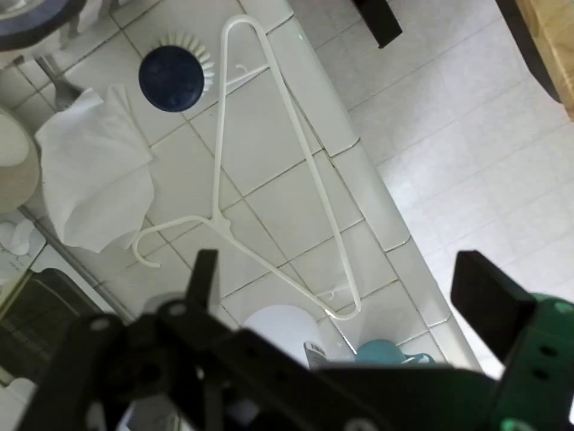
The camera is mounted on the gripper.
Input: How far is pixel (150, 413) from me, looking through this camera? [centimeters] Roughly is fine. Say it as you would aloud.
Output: Fifty-seven centimetres
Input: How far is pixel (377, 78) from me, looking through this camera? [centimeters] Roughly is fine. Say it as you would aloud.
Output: One hundred forty-two centimetres
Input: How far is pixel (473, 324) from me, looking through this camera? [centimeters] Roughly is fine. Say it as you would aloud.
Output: Fifteen centimetres
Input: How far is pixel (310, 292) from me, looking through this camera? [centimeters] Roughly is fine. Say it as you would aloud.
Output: Sixty centimetres
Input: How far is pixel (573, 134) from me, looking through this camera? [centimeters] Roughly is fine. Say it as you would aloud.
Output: One hundred fifty-eight centimetres
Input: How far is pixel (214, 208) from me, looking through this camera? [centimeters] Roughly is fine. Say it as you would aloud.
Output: Fifty-two centimetres
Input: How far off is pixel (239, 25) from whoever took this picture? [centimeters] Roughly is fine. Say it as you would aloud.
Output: Forty-four centimetres
